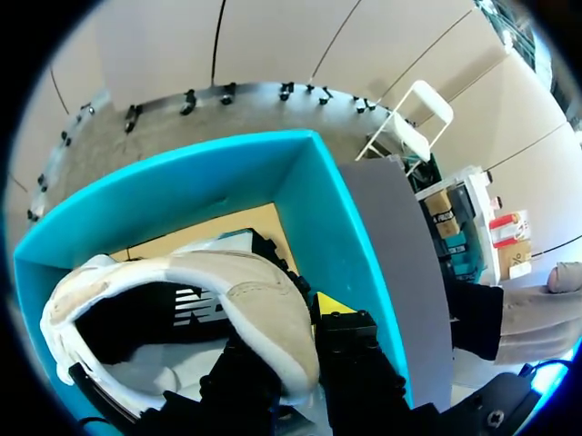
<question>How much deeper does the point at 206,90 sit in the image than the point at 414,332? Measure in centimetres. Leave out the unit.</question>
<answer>85.8</answer>
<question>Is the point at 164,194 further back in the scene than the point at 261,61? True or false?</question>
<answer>False</answer>
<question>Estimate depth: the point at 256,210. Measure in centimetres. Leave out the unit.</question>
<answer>24.1</answer>
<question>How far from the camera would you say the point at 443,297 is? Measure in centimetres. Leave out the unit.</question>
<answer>34.7</answer>
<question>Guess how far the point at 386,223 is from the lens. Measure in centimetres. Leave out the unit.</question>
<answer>33.1</answer>
